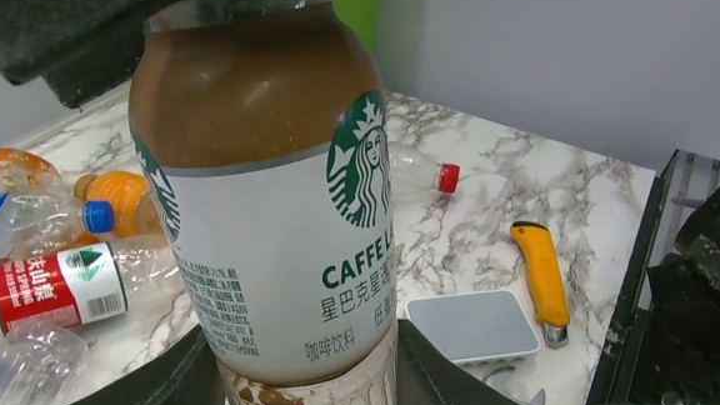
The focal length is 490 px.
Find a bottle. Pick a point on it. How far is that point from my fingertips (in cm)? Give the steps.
Where the fingertips would meet: pixel (311, 329), depth ≈ 14.9 cm
Bottle: pixel (84, 285), depth ≈ 38.9 cm
Forward = object depth - fingertip depth = 38.9 - 14.9 = 24.0 cm
Right of the fingertips ≈ -19.3 cm
Down from the fingertips ≈ -0.4 cm
Straight-line distance = √(forward² + right² + down²) = √(24.0² + (-19.3)² + (-0.4)²) = 30.8 cm
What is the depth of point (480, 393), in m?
0.088
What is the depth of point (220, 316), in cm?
10.8
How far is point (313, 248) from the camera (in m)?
0.096
